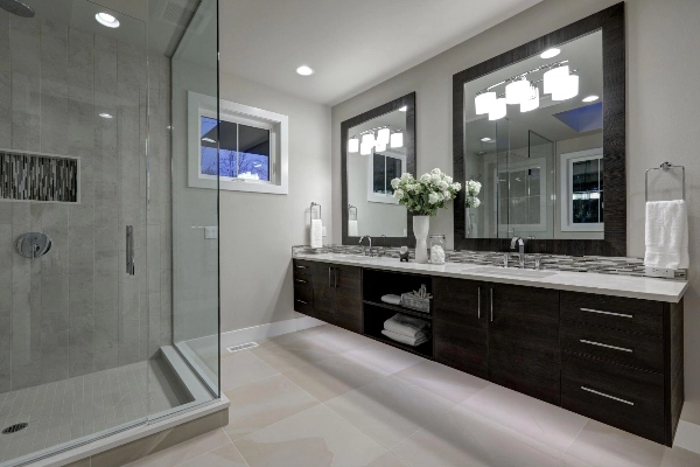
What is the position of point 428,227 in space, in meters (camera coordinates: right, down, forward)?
(0.67, -0.05, 2.84)

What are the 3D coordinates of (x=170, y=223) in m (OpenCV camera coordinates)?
(-1.49, -0.08, 2.78)

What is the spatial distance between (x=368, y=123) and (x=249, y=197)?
1.47 metres

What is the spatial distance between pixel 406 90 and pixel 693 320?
103 inches

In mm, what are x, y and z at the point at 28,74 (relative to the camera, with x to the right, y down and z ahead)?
(-2187, -1083, 2268)

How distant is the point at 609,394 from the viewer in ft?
4.77

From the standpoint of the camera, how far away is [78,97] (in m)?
2.44

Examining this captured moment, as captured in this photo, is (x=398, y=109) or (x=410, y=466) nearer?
(x=410, y=466)

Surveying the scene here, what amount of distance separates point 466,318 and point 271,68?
273cm

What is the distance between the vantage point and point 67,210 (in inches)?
95.7

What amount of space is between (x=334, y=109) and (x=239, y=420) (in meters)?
3.34

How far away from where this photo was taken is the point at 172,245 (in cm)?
279

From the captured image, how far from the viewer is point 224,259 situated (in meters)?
3.23

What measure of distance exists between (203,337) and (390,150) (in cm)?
234

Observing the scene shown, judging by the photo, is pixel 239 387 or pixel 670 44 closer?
pixel 670 44

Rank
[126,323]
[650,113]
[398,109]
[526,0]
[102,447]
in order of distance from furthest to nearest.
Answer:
[398,109] → [126,323] → [526,0] → [650,113] → [102,447]

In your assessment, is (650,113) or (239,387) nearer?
(650,113)

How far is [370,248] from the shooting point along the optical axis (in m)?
3.47

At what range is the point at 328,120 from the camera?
13.2 feet

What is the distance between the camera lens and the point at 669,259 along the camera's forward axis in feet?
5.52

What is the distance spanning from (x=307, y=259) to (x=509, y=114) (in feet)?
7.27

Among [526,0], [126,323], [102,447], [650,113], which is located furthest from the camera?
[126,323]

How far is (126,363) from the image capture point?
2658 millimetres
